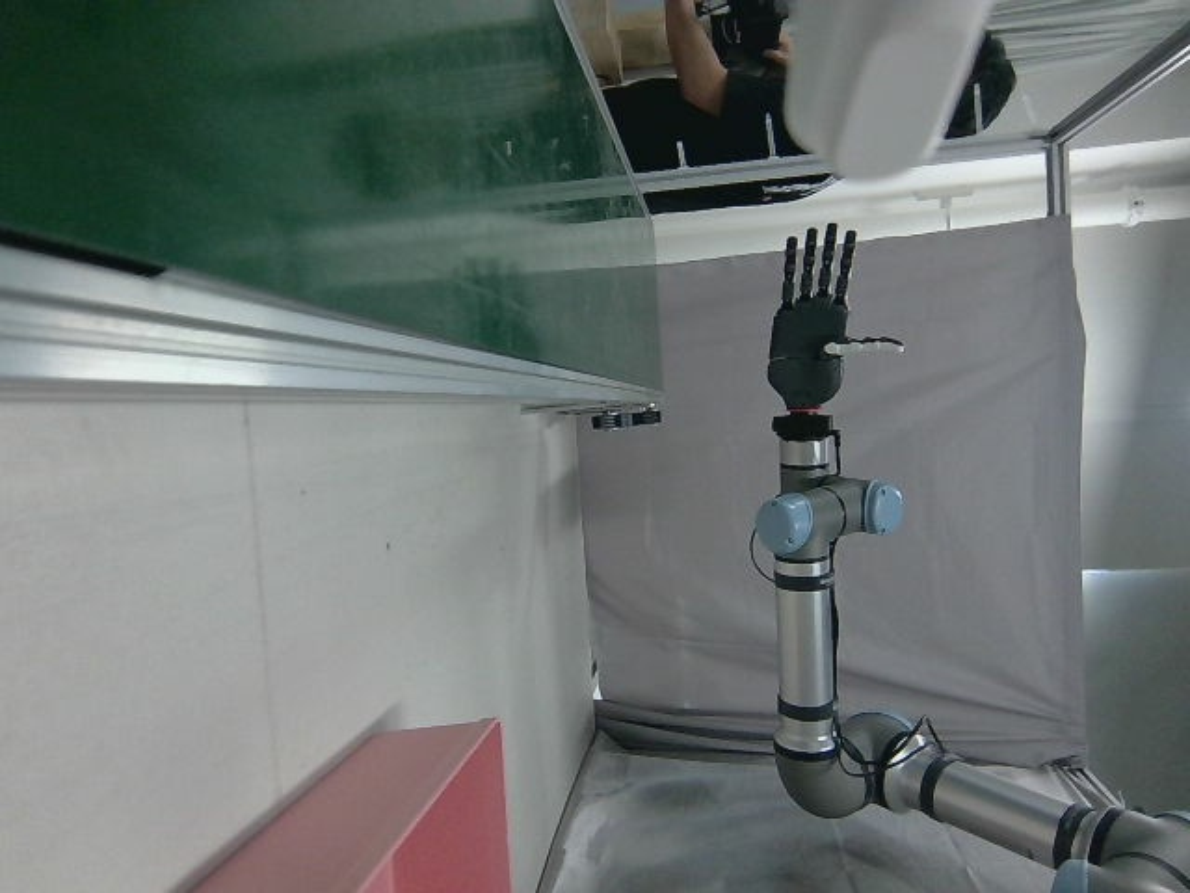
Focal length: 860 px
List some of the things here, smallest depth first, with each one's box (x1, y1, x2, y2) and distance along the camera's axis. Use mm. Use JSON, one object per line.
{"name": "green glass panel", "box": [0, 0, 660, 387], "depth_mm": 314}
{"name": "pink box", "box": [195, 720, 511, 893], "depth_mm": 547}

